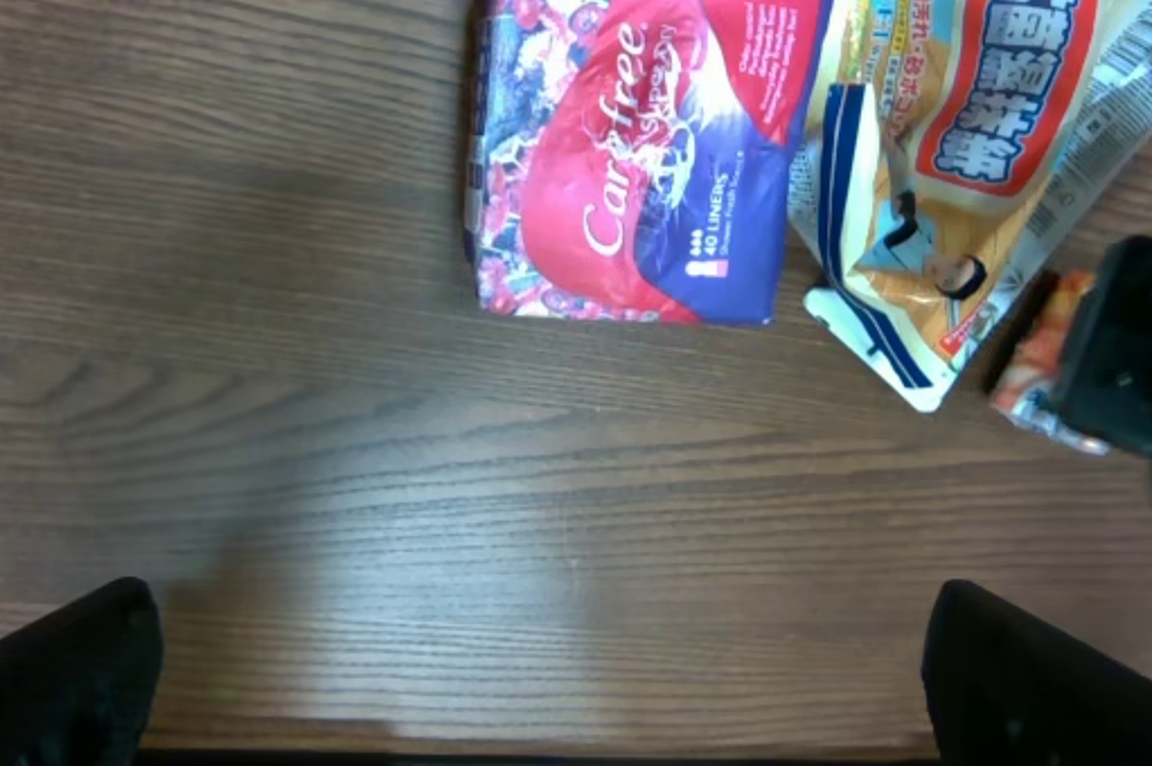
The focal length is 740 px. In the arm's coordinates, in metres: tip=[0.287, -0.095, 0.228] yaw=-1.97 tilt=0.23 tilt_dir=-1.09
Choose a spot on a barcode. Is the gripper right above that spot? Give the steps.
Barcode: at (1126, 55)
Where the gripper would land: (449, 291)
Offset right in the image ≈ 0.263 m
Offset up in the image ≈ 0.099 m
Image right, in the arm's axes = (cos(yaw), sin(yaw)) = (cos(-1.97), sin(-1.97)) = (-0.389, -0.921)
Image up, in the arm's axes = (-sin(yaw), cos(yaw)) = (0.921, -0.389)
Move = offset right · image right + offset up · image up = 0.263 · (-0.389, -0.921) + 0.099 · (0.921, -0.389) = (-0.011, -0.281) m
Target = tip + move = (0.287, -0.095) + (-0.011, -0.281) = (0.276, -0.376) m
Length of the move = √((-0.011)² + (-0.281)²) = 0.281 m
Lined up (within 0.02 m)? 0.281 ≥ 0.02, so no
